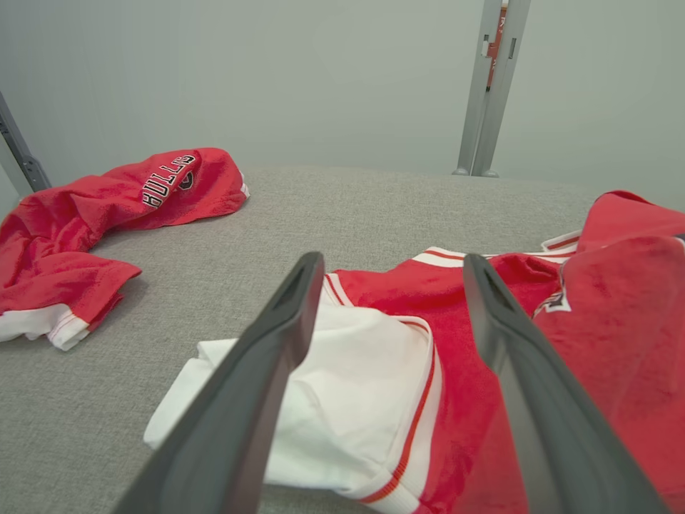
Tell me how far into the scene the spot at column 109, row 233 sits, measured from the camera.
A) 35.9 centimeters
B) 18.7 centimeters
A

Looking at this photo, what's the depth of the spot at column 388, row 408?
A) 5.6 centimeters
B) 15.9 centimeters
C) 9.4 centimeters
B

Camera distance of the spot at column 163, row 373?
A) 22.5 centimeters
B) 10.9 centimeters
A

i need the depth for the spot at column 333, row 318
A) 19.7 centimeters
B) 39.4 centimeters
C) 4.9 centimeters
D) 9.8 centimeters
A

